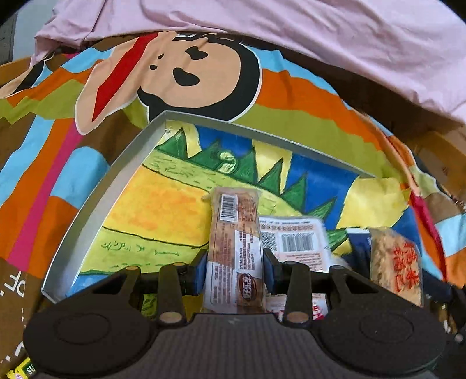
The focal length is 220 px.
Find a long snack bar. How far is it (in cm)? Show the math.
Position in the image: (234, 251)
Edge pixels: (208, 250), (262, 251)
Apparent size = √((262 − 208)² + (251 − 250)²) = 54 px
Real size ≈ 3.6 cm
Depth = focal length × real size / apparent size = 220 × 3.6 / 54 = 14.7 cm
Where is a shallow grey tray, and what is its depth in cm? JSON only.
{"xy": [96, 201], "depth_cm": 17.3}
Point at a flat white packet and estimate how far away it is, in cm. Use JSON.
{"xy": [294, 243], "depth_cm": 20.4}
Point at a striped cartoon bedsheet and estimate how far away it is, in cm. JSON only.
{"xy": [306, 108], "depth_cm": 29.6}
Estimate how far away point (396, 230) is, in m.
0.22
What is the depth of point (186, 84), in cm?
28.2
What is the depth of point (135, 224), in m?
0.19
